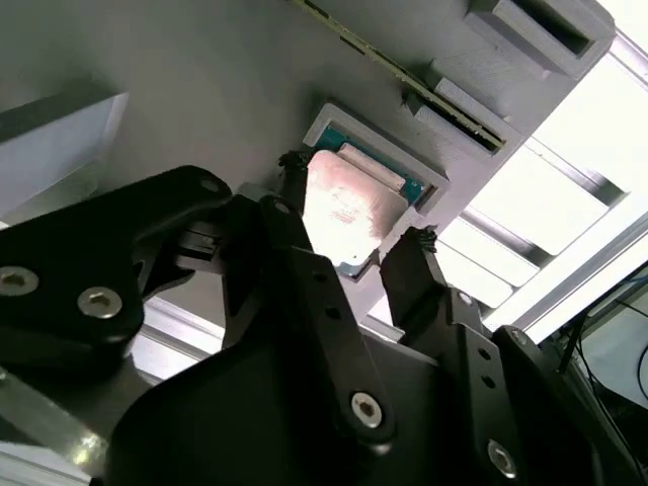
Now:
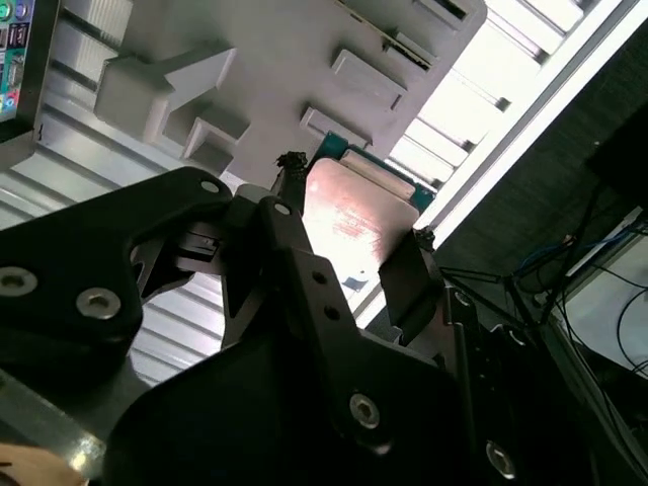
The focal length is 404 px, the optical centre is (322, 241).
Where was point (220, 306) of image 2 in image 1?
hidden
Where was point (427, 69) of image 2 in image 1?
[495, 149]
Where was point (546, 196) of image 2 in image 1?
hidden
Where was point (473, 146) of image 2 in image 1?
[548, 257]
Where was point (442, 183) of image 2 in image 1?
[491, 308]
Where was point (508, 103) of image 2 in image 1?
[621, 195]
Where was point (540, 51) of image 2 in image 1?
out of view
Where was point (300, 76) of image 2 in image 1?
[247, 144]
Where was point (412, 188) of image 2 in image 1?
moved
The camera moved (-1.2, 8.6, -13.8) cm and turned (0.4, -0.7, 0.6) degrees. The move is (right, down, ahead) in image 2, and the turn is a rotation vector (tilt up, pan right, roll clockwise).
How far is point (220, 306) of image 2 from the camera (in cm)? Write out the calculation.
In image 1: hidden, so can't triangulate
Depth by eye ≈ 43.9 cm
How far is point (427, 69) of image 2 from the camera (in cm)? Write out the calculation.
In image 1: (495, 149)
Lens distortion: small
Corrected for the turn = (495, 149) rotated by (-0.4, 0.7, -0.6) degrees = (500, 150)
Shift in y = 150 - 69 = 81 px
Pixels from centre = 150 - 241 = -91 px
Depth = (focal length × move down - pixels from centre × move ahead) / shift = (404 × 8.6 - (-91) × (-13.8)) / 81 = (3474.4 - 1255.8) / 81 = 2218.6 / 81 = 27.4 cm
